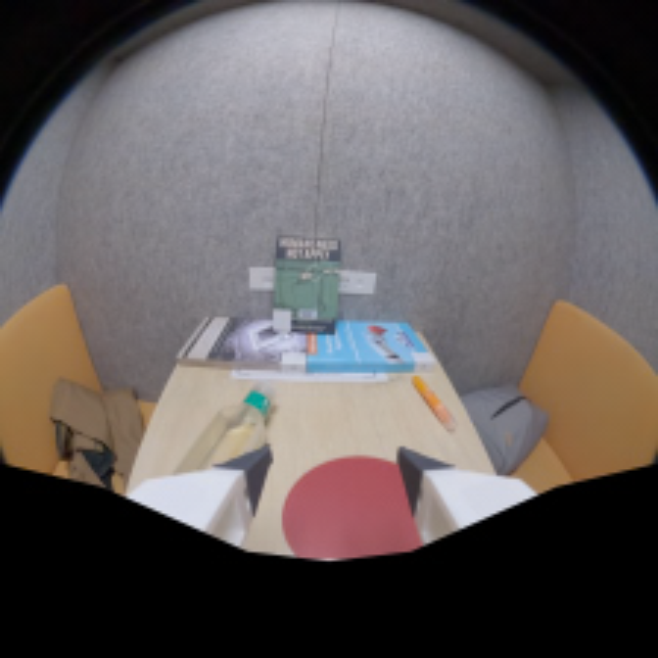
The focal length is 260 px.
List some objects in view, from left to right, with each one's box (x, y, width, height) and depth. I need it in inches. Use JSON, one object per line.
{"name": "clear plastic bottle", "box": [176, 385, 97, 88], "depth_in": 12.0}
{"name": "black and white book", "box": [176, 317, 132, 53], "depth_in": 19.6}
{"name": "white wall socket", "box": [250, 267, 126, 27], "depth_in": 22.4}
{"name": "green book", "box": [273, 235, 68, 100], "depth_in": 21.2}
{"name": "red round mat", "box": [282, 458, 138, 100], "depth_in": 9.3}
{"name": "blue book", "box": [306, 320, 129, 53], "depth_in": 20.7}
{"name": "orange marker", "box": [411, 376, 44, 56], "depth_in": 14.9}
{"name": "gray bag", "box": [461, 385, 88, 91], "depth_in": 19.4}

